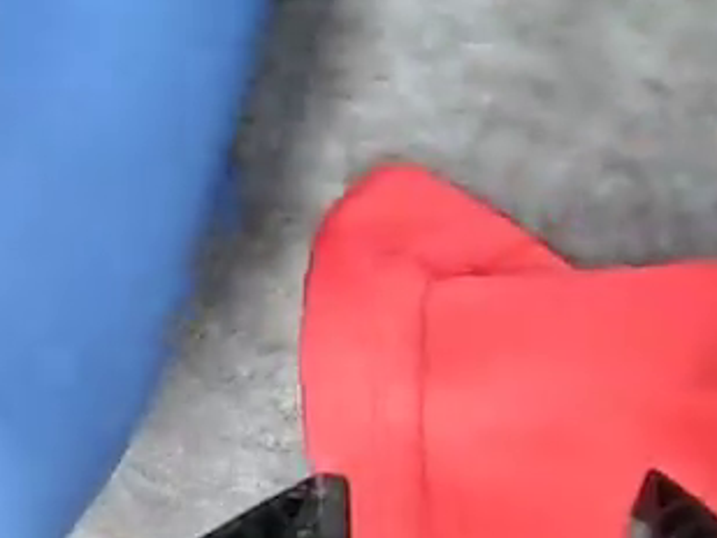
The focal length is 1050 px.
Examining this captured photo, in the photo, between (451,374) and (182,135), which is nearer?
(182,135)

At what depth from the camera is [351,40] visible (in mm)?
130

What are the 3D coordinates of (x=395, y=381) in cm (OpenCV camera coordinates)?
(0.5, 1.5, 14.1)

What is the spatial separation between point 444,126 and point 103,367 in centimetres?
5.2

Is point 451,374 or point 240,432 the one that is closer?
point 451,374

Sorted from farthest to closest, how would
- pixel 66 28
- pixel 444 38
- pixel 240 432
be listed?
pixel 240 432 > pixel 444 38 > pixel 66 28

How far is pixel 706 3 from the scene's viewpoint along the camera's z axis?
0.13m

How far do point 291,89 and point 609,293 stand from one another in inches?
1.95

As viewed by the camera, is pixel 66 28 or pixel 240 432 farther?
pixel 240 432

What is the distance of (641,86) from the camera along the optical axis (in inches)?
5.19

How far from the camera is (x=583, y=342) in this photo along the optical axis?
0.14m

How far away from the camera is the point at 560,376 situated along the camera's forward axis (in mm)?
141

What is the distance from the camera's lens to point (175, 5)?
10.9 centimetres

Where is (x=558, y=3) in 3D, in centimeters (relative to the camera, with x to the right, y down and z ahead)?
(2.4, -3.2, 12.6)

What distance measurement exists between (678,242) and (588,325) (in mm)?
17

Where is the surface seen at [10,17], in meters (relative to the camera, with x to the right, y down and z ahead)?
(-0.035, -0.025, 0.108)

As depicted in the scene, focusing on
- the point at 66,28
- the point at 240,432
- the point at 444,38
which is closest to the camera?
the point at 66,28

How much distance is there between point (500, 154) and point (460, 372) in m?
0.03

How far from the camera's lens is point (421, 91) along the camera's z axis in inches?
5.25

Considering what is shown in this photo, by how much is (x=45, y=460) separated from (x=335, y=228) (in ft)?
0.15

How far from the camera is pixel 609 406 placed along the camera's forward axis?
142 millimetres

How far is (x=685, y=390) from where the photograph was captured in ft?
0.47

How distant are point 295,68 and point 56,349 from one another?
45 mm
